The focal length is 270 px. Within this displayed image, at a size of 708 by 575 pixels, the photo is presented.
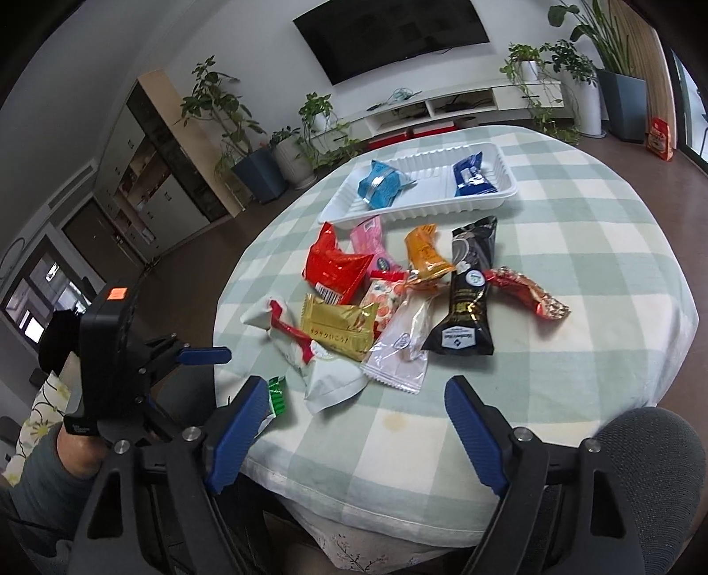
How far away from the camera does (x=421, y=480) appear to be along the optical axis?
0.139 m

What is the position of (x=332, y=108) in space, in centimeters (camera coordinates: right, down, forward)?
(-18.9, -163.3, 179.0)

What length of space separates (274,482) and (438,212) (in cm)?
33.1

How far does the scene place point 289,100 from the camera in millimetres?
1854

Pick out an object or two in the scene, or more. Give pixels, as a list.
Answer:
- round table (598, 248)
- dark grey chair seat (642, 465)

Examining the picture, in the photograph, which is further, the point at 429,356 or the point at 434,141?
the point at 434,141

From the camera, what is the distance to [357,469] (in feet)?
0.524

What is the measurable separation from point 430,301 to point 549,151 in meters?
0.383

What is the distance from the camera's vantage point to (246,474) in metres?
0.188

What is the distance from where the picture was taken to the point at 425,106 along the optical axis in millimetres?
1681

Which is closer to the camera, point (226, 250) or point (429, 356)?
point (429, 356)

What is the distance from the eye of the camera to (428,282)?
0.212 metres

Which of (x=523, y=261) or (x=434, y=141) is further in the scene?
(x=434, y=141)

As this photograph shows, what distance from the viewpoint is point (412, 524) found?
0.121 meters

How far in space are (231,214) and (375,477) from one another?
329.7 cm

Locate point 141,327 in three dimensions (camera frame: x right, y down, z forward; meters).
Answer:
(-2.442, 0.230, 2.393)

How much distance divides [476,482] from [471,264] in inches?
6.18

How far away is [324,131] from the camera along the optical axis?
185.5cm
